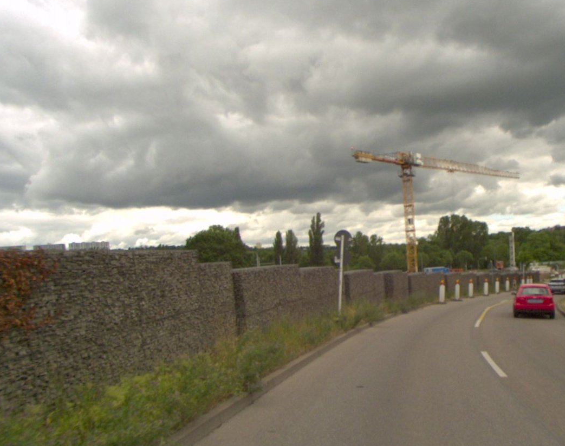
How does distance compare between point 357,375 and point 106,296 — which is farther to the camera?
point 357,375

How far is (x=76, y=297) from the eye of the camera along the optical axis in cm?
606

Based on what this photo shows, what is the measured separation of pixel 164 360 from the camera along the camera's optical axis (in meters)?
7.67

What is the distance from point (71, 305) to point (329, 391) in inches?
146

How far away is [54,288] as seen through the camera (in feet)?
18.9

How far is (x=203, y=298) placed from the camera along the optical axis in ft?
31.8

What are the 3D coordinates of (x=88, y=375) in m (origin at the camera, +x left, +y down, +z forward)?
(2.16, 1.79, 6.00)

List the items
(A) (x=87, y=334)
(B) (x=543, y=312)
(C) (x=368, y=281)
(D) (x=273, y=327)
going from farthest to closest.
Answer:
(C) (x=368, y=281) → (B) (x=543, y=312) → (D) (x=273, y=327) → (A) (x=87, y=334)

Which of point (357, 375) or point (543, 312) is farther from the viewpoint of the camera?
point (543, 312)

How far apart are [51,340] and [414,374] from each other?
5.47 metres

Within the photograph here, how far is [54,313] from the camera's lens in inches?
224

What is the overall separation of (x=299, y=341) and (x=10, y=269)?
5771mm

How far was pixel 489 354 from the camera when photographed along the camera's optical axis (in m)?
10.2

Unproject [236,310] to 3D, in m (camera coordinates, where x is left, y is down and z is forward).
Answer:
(0.91, 1.94, 10.95)

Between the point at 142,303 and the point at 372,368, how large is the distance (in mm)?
4244

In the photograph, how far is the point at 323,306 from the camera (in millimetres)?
16421

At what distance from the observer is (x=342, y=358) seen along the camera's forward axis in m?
10.5

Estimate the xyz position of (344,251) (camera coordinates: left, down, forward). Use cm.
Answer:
(-216, 97, 1623)

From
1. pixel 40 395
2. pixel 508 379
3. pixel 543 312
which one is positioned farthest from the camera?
pixel 543 312

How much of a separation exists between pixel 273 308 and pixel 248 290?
55.1 inches

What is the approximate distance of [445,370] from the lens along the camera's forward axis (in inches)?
334

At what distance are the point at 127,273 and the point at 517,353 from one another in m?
8.18

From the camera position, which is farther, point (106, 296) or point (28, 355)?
point (106, 296)
